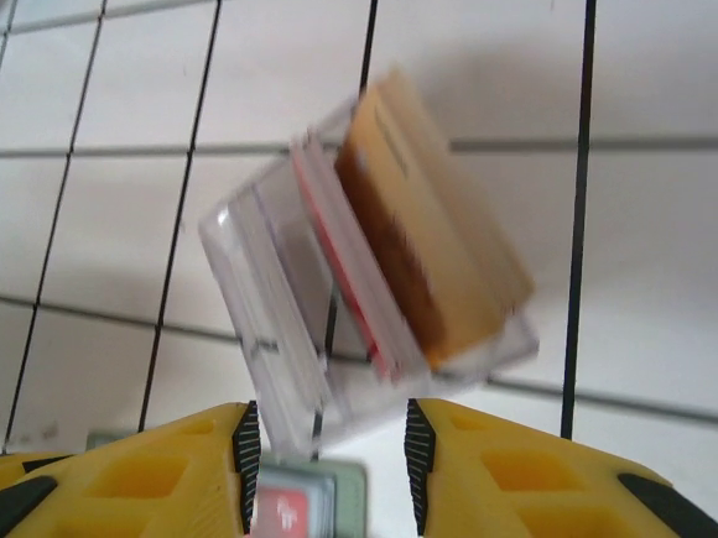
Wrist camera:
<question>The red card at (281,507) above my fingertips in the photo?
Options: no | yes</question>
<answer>no</answer>
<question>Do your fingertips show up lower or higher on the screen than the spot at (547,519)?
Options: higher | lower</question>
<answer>higher</answer>
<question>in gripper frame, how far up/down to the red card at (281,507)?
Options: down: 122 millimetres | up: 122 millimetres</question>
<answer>down: 122 millimetres</answer>
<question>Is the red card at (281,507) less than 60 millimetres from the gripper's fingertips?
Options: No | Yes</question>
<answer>No</answer>
